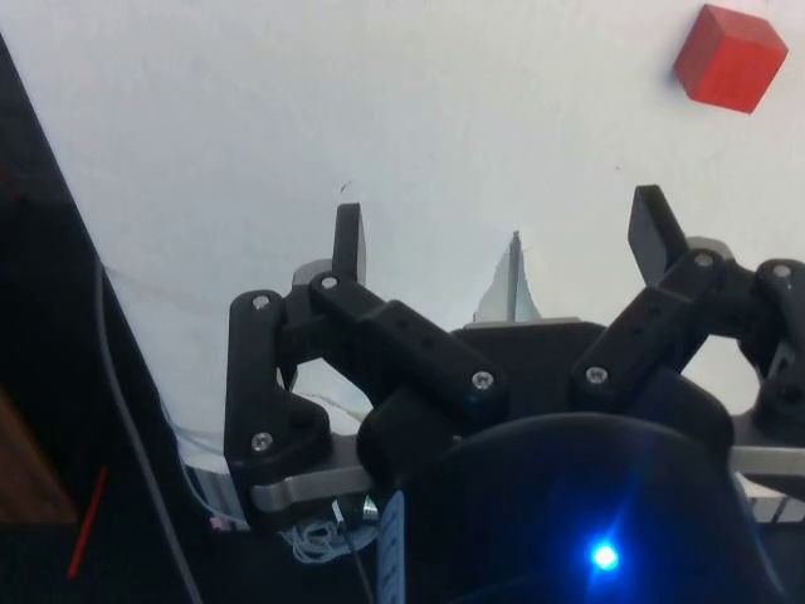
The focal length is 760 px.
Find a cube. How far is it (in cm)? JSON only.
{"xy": [731, 57], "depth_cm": 51.0}
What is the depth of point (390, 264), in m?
0.711
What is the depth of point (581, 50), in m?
0.563
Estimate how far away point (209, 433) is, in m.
0.898
